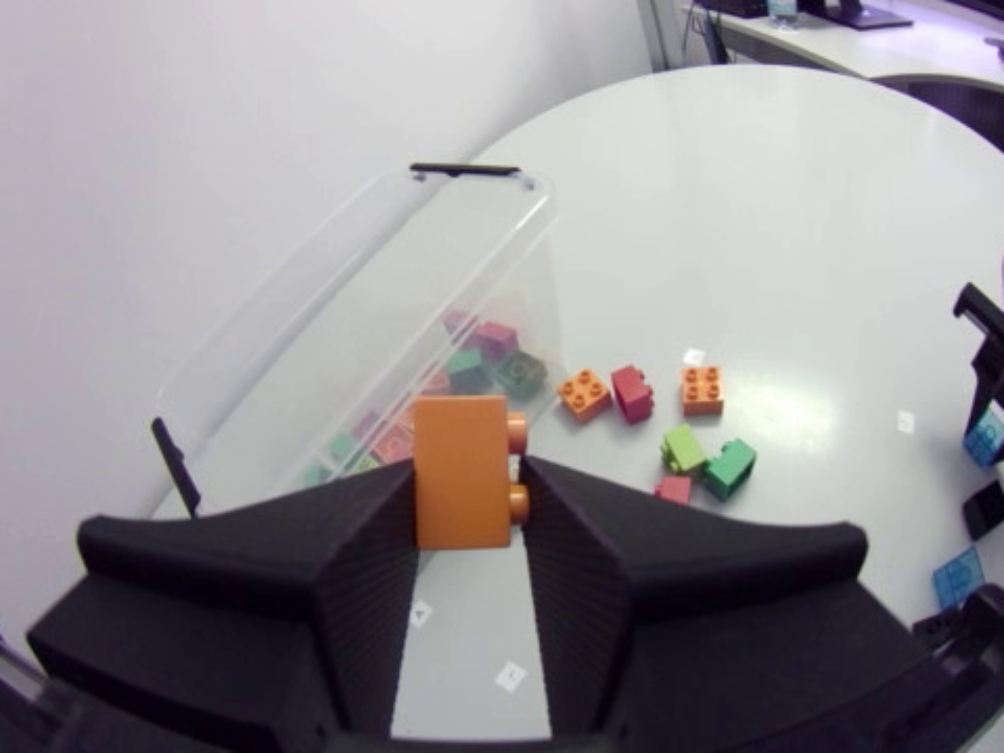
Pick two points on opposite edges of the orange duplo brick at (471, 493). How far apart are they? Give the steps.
True span ≈ 3.3 cm
Edges: (469, 396), (473, 546)
Span in pixels = sqrt((473 - 469)^2 + (546 - 396)^2) = 150 px
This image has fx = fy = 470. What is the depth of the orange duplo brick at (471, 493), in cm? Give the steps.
Distance = focal length * true span / span in pixels = 470 * 3.3 / 150 = 10.3 cm
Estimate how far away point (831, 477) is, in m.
0.251
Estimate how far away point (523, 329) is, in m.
0.312
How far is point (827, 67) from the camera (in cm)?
68.2
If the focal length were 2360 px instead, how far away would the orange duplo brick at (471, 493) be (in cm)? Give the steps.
Distance = focal length * true span / span in pixels = 2360 * 3.3 / 150 = 51.9 cm
